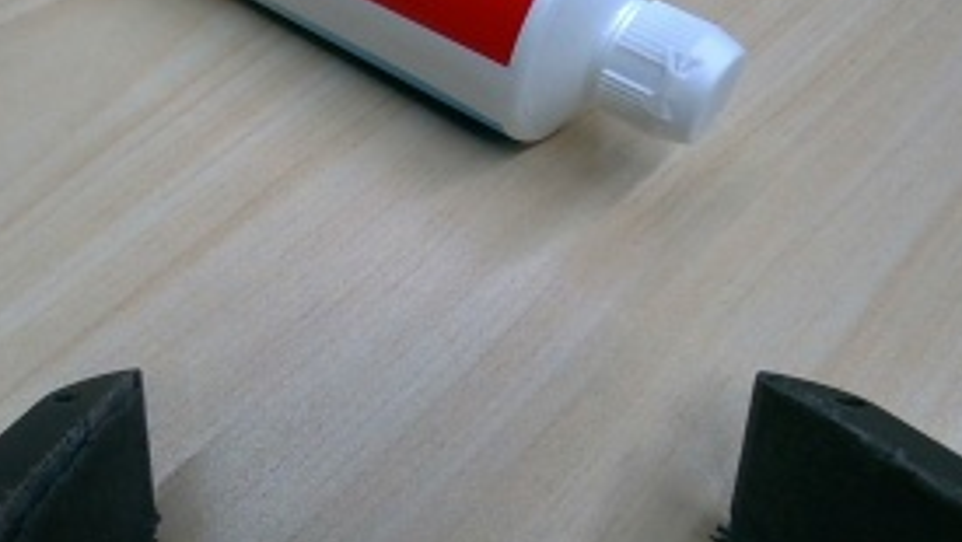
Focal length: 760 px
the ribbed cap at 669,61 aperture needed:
1.9 cm.
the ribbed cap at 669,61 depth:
11.6 cm.
